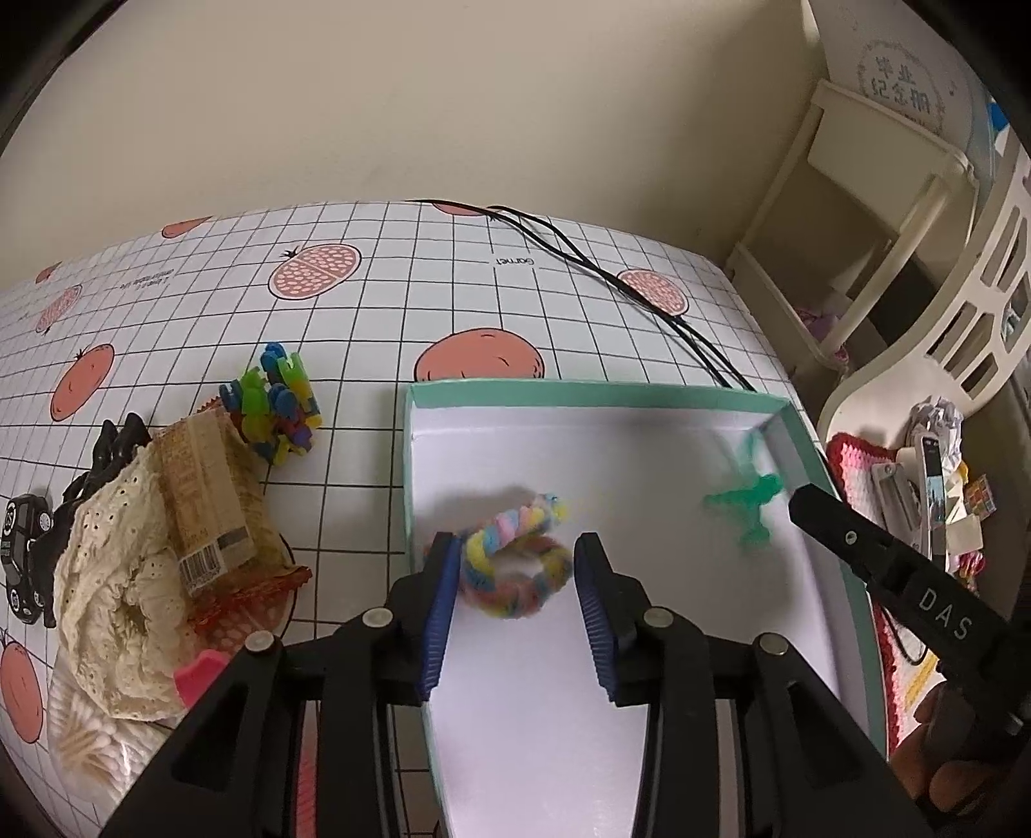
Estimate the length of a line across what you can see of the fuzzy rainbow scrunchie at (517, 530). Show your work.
Real span ~ 3.5 cm
Edges: (507, 510), (523, 616)
Span in the image = sqrt((523 - 507)**2 + (616 - 510)**2) = 107 px
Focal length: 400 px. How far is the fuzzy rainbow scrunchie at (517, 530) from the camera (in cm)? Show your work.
Depth = focal length * real span / span in the image = 400 * 3.5 / 107 = 13.1 cm
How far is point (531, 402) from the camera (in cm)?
17.6
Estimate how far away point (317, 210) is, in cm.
27.0
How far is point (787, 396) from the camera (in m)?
0.26
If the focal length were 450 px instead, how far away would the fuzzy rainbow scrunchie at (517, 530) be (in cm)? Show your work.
Depth = focal length * real span / span in the image = 450 * 3.5 / 107 = 14.7 cm
